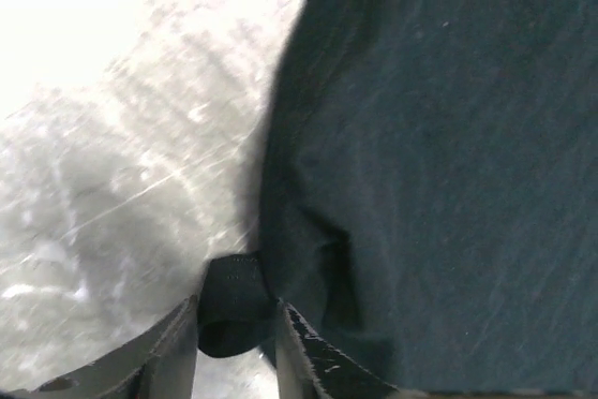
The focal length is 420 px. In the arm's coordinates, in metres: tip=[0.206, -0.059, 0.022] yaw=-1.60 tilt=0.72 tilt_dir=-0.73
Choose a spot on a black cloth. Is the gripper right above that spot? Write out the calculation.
Black cloth: pixel (430, 192)
Where the gripper would land: (236, 309)
Offset right in the image ≈ 0.104 m
Offset up in the image ≈ 0.032 m
Image right, in the arm's axes = (cos(yaw), sin(yaw)) = (cos(-1.60), sin(-1.60)) = (-0.029, -1.000)
Image up, in the arm's axes = (-sin(yaw), cos(yaw)) = (1.000, -0.029)
Move = offset right * image right + offset up * image up = 0.104 * (-0.029, -1.000) + 0.032 * (1.000, -0.029) = (0.029, -0.105) m
Goal = tip + move = (0.206, -0.059) + (0.029, -0.105) = (0.235, -0.164) m
Distance to move = sqrt(0.029^2 + (-0.105)^2) = 0.109 m
Lined up (within 0.02 m)? 0.109 >= 0.02, so no
